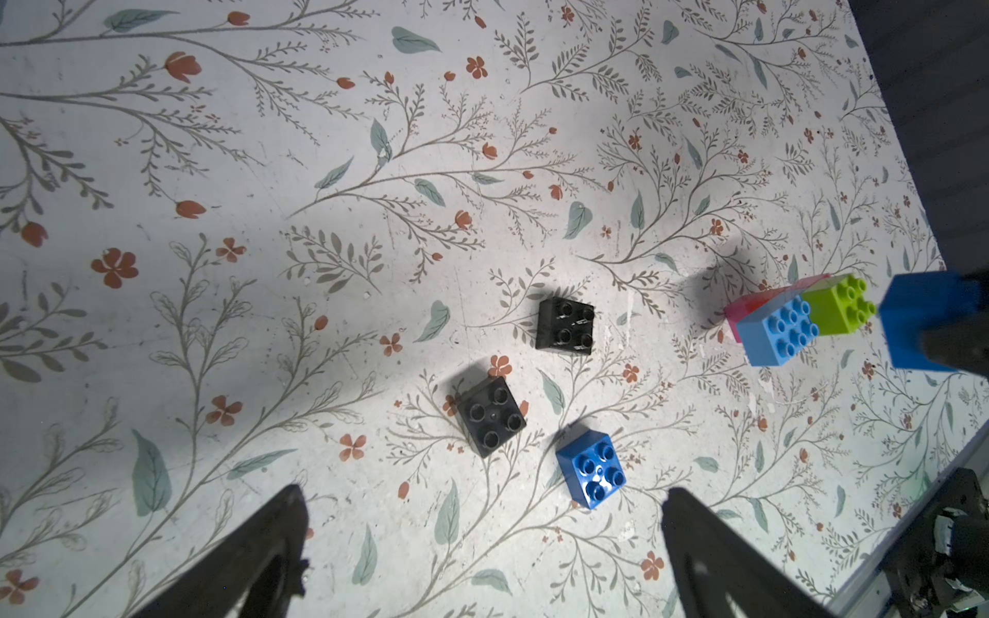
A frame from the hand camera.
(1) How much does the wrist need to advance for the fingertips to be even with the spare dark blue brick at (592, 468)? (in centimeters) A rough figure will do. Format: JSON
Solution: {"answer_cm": 8}
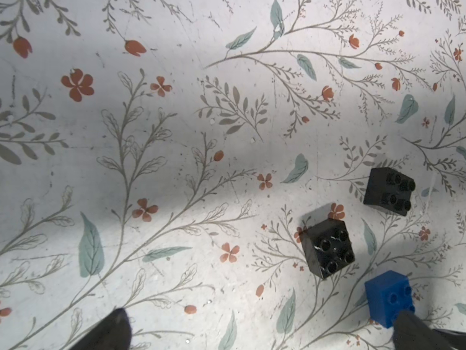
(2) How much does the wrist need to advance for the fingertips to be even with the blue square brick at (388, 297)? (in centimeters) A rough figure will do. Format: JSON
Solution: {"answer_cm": 8}
